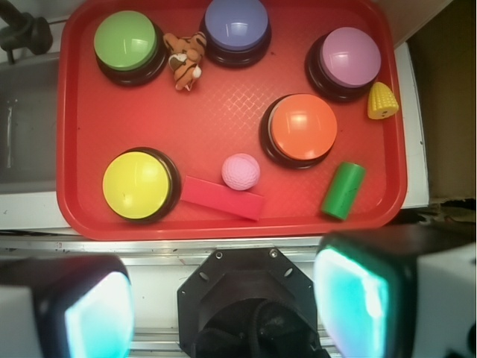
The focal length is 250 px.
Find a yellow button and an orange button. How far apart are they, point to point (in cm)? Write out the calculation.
Yellow button: at (136, 184), depth ≈ 25.8 cm
Orange button: at (303, 119), depth ≈ 25.9 cm
Difference in the image plane ≈ 18.9 cm
Depth difference = 25.9 − 25.8 = 0.1 cm
Straight-line distance = √(difference in the image plane² + depth difference²) = √(18.9² + 0.1²) = 18.9 cm
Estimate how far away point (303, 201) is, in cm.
29.1
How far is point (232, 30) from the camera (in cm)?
26.3
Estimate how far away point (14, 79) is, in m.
0.30
